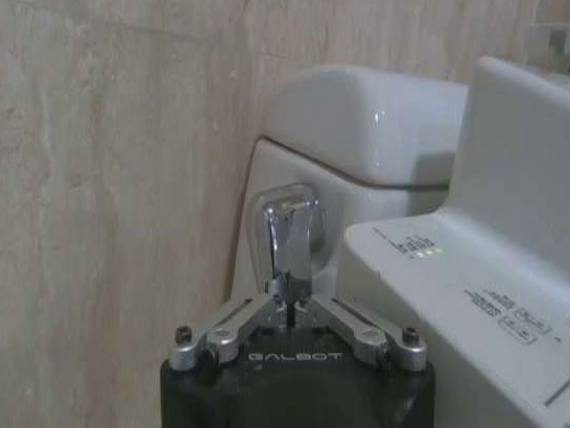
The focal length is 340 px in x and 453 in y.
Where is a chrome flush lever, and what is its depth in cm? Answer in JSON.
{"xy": [287, 216], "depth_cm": 23.0}
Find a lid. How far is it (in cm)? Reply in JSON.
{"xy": [382, 127], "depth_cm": 23.7}
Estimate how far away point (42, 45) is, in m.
0.267
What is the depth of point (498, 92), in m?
0.187
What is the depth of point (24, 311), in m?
0.289
